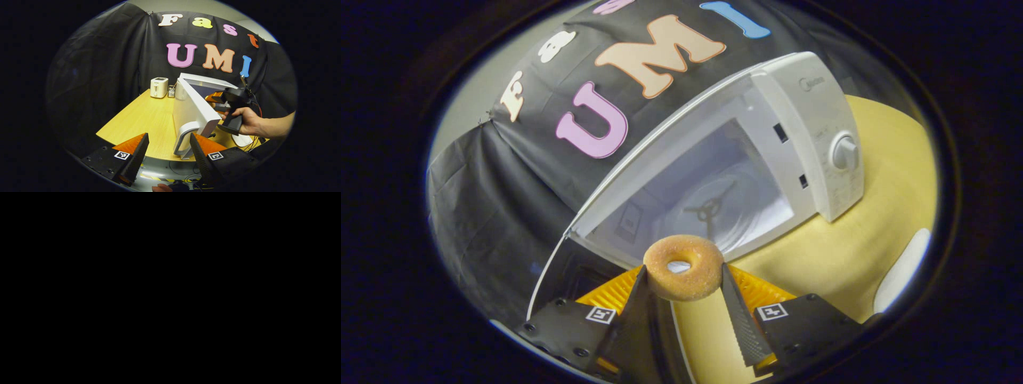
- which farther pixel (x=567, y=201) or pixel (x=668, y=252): pixel (x=567, y=201)
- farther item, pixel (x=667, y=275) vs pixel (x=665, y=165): pixel (x=665, y=165)
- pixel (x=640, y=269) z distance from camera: 0.128 meters
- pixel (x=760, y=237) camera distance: 0.242 meters
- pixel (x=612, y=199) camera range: 0.189 meters
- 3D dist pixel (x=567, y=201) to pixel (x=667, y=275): 0.717 meters
